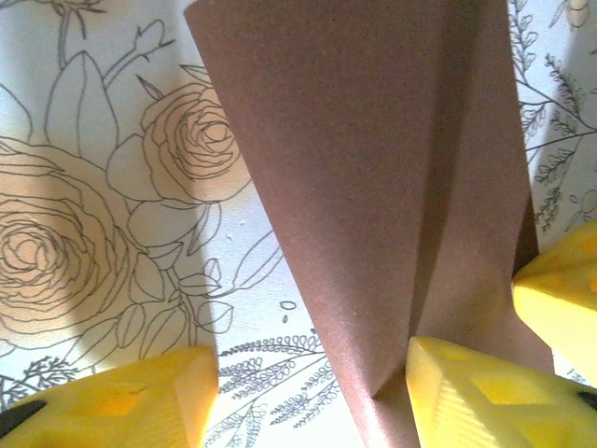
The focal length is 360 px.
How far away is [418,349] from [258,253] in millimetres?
44

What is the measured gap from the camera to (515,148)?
0.372 feet

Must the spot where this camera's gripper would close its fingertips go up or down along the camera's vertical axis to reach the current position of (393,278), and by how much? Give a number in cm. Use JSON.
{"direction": "up", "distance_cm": 1.9}

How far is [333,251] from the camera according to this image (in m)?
0.093

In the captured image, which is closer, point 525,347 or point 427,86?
point 427,86

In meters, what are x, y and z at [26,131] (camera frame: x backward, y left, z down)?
(-0.068, 0.052, -0.018)

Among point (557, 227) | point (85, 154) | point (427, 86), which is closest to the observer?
point (85, 154)

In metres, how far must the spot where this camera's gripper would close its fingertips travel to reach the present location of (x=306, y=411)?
0.026

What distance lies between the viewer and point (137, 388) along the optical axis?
0.071m

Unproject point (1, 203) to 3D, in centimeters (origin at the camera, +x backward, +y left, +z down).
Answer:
(-7.0, 5.8, -0.4)

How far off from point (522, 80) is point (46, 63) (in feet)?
0.403

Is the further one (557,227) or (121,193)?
(557,227)

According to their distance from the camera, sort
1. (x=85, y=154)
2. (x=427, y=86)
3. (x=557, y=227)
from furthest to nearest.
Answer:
(x=557, y=227)
(x=427, y=86)
(x=85, y=154)

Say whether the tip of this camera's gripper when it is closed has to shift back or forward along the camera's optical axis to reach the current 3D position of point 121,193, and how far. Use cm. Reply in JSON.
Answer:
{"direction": "back", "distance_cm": 1.7}

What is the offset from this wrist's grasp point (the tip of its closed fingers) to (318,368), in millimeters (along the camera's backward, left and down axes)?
(-12, -3, 8)

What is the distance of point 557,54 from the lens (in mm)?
112

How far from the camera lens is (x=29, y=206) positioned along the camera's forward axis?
71 mm

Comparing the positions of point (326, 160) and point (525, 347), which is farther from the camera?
point (525, 347)

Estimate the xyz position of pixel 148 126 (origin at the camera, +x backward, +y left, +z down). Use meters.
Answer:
(-0.076, 0.032, -0.021)

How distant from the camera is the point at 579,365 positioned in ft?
0.353

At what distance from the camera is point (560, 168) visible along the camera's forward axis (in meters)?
0.124

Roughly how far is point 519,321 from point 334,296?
0.080 m

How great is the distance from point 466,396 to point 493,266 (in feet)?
0.221

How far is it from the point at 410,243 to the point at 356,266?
0.018 m

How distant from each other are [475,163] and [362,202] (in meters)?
0.041

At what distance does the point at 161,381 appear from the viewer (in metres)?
0.071

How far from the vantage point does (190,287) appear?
8.7cm
